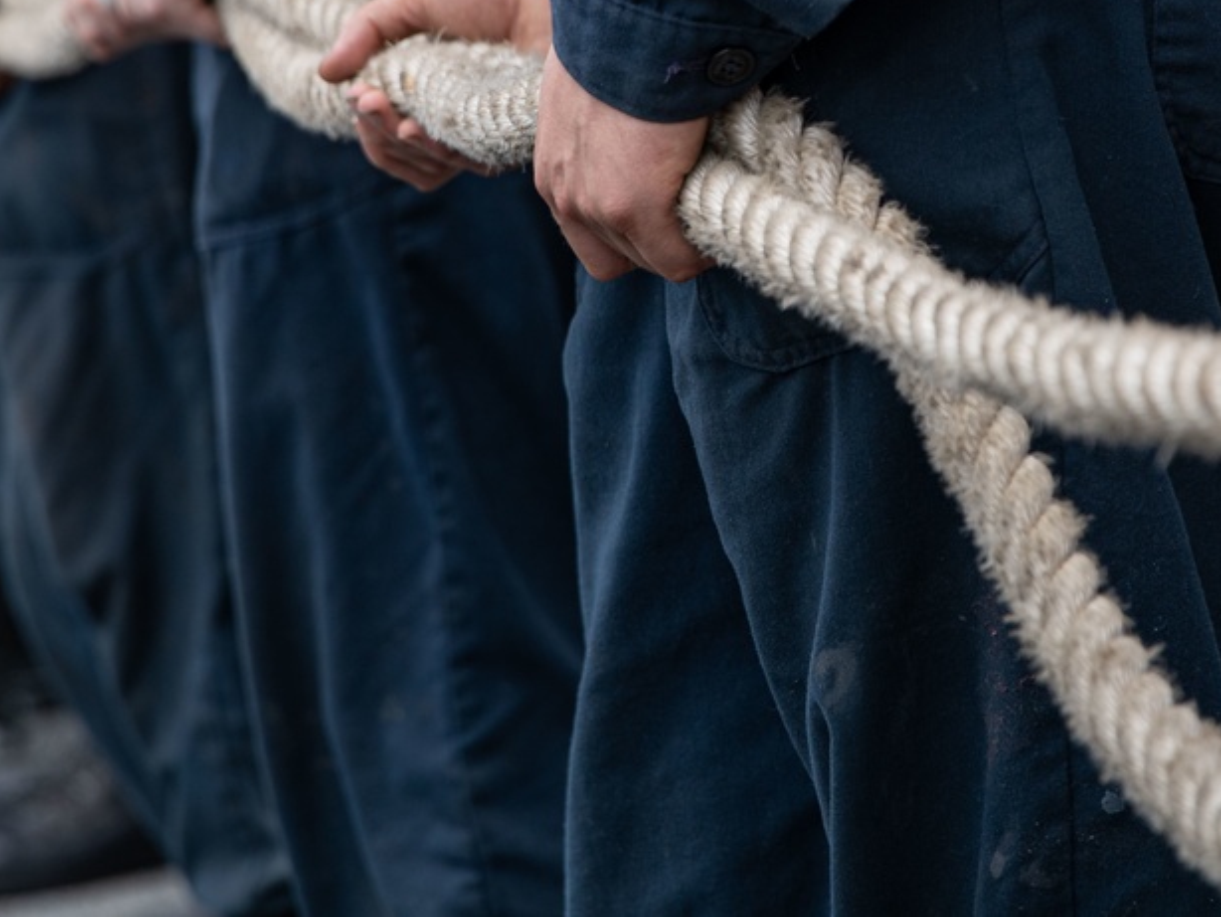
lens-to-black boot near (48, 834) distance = 3.18m
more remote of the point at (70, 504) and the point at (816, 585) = the point at (70, 504)
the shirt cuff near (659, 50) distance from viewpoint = 1.69m
